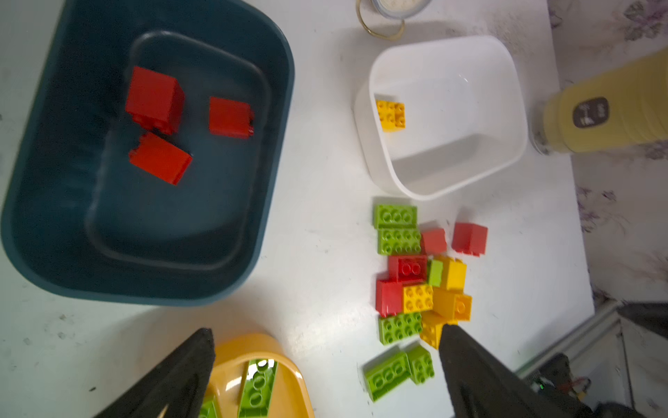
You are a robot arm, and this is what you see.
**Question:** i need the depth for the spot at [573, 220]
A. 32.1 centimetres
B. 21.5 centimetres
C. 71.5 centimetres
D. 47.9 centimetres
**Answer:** D

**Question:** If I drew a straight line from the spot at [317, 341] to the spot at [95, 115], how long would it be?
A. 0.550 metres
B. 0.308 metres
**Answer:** B

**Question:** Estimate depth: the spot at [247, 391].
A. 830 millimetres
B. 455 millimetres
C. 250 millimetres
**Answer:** C

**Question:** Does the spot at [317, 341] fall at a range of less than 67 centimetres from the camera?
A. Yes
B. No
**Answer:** A

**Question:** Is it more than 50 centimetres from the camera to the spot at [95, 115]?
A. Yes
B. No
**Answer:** B

